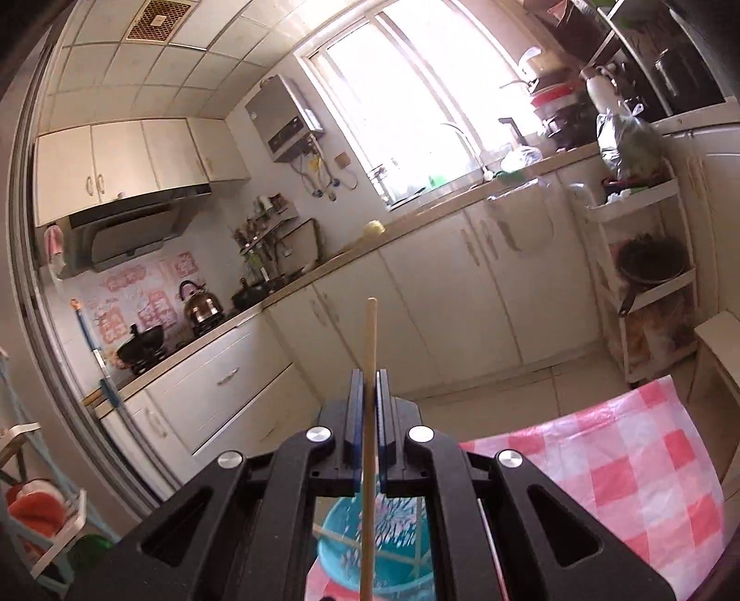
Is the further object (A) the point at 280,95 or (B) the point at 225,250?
(B) the point at 225,250

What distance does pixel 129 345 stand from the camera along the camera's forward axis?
946 millimetres

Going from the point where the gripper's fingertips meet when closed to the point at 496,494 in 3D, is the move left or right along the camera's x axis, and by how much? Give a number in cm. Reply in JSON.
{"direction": "right", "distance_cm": 3.3}

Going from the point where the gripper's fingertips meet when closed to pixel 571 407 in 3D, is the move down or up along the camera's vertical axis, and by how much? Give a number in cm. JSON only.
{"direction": "down", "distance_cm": 31.3}

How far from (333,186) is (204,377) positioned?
1306mm

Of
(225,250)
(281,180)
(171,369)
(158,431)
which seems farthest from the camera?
(225,250)

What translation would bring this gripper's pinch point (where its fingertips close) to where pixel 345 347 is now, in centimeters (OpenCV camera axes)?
(-11.9, 14.9, 124.5)

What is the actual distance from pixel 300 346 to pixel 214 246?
111.5 centimetres

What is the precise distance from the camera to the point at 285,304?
1414 mm

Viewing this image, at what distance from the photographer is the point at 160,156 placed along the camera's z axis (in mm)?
1204

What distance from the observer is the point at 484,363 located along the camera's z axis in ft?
3.70

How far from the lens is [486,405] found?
1065mm

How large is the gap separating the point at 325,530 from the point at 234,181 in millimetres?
2110

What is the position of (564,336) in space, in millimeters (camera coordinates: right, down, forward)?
(776, 108, 937)

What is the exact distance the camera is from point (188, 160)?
1382 mm

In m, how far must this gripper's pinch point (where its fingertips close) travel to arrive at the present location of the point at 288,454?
0.06

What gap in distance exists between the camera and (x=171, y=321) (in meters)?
1.46

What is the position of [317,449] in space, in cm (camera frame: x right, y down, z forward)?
(-1.5, 4.0, 7.3)

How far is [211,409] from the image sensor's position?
1.05 metres

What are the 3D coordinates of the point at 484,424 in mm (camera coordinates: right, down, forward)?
(442, 444, 973)

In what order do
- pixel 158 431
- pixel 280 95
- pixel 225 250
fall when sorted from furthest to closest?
1. pixel 225 250
2. pixel 280 95
3. pixel 158 431

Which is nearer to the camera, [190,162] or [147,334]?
[147,334]

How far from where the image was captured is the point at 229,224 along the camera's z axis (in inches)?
75.85

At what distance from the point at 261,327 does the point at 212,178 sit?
107.1 cm

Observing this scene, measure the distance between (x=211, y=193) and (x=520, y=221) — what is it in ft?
5.27

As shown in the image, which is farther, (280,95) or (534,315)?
(280,95)

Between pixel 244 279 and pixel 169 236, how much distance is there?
0.75 m
